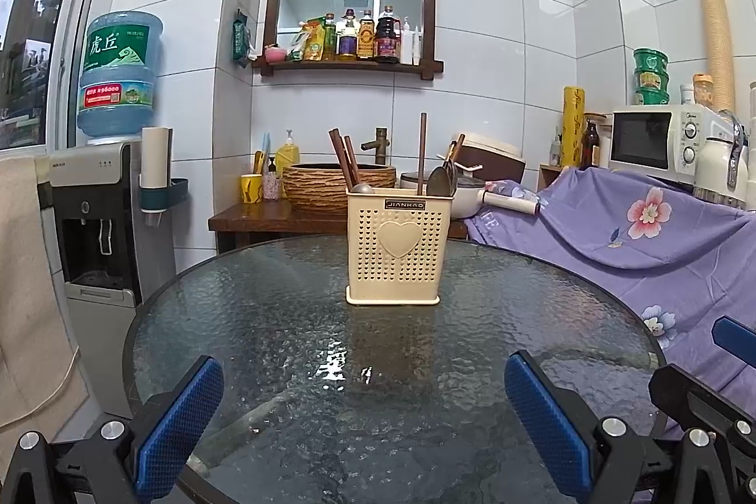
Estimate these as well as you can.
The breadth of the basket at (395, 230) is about 13 cm.
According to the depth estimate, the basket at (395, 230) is 46 cm from the camera.
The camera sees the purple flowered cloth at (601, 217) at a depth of 93 cm.
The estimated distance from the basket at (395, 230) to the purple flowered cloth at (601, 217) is 86 cm.
